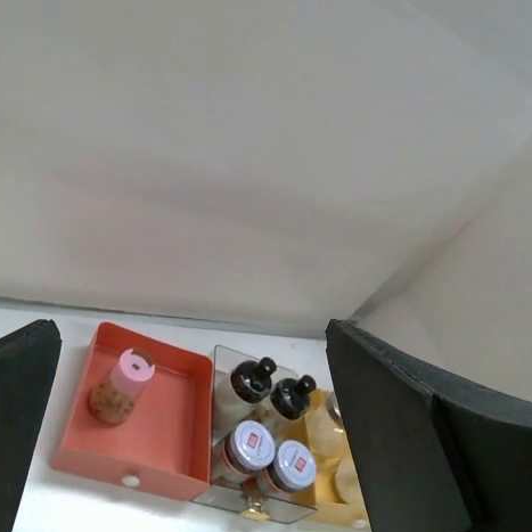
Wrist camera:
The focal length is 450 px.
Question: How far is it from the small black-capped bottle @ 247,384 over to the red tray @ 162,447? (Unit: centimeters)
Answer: 15 centimeters.

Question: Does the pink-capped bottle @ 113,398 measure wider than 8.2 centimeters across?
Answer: No.

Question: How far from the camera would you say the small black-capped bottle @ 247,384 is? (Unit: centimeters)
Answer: 61 centimeters.

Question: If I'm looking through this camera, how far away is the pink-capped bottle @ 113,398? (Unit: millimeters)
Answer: 572 millimeters.

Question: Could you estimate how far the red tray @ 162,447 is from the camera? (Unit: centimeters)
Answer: 61 centimeters.

